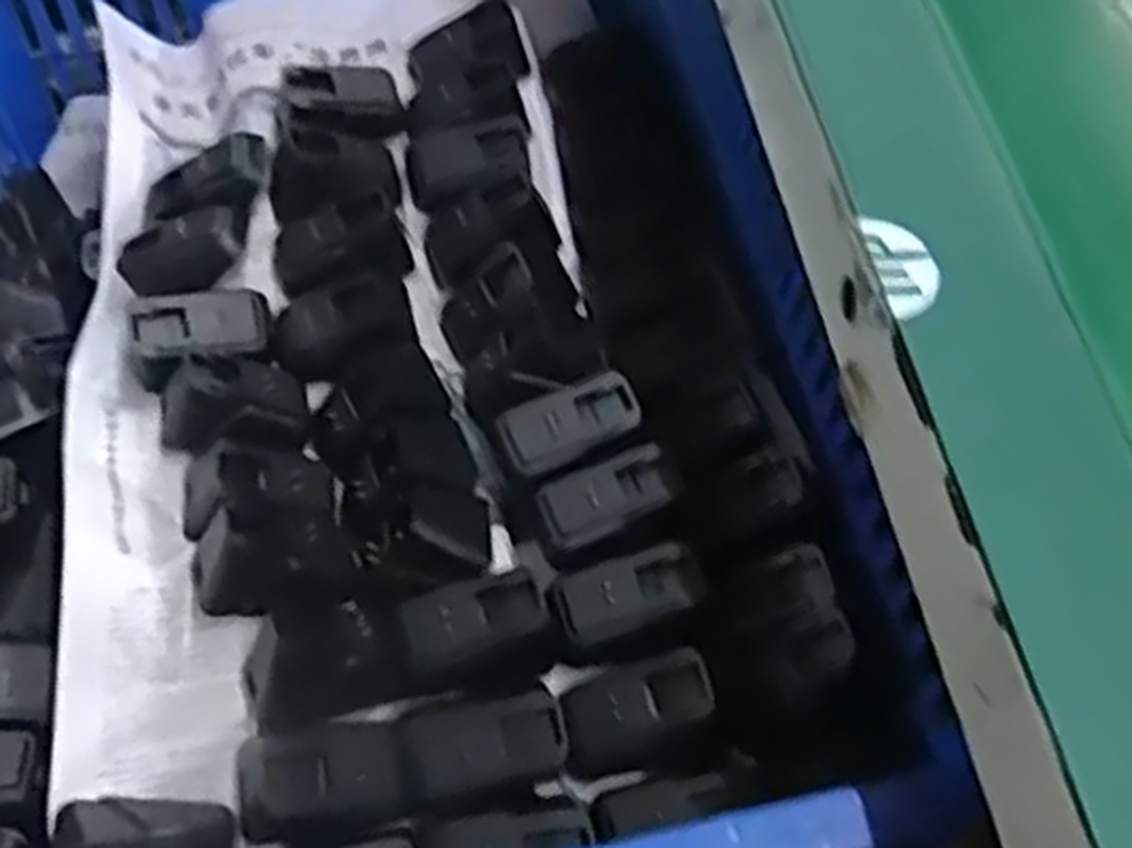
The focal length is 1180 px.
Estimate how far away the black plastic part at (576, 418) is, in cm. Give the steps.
Edge pixels: (503, 454), (635, 396)
Real span ≈ 6.6 cm
Apparent span = √((635 − 503)² + (454 − 396)²) = 144 px
Depth = focal length × real span ÷ apparent span = 1180 × 6.6 ÷ 144 = 54.1 cm
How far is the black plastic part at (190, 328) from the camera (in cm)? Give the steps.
Edge pixels: (128, 327), (271, 320)
Real span ≈ 6.9 cm
Apparent span = √((271 − 128)² + (327 − 320)²) = 143 px
Depth = focal length × real span ÷ apparent span = 1180 × 6.9 ÷ 143 = 56.9 cm
